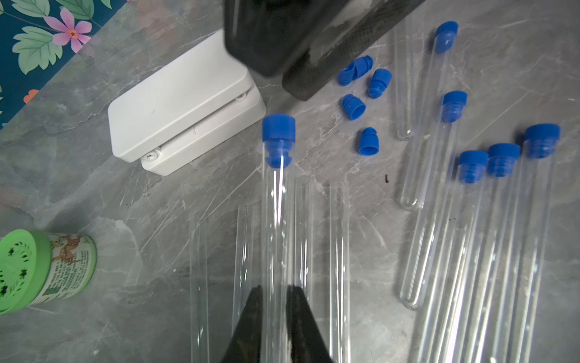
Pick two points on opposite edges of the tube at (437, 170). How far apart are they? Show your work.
True size ~ 16.2 cm
Opposite edges: (410, 308), (453, 91)
Apparent size = sqrt((453 - 410)**2 + (308 - 91)**2) = 221 px
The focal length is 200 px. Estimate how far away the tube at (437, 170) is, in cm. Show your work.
Depth = focal length * true size / apparent size = 200 * 16.2 / 221 = 14.7 cm
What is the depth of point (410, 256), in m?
0.153
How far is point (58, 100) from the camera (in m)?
0.323
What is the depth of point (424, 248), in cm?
15.2
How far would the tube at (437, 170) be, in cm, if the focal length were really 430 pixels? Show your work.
Depth = focal length * true size / apparent size = 430 * 16.2 / 221 = 31.5 cm
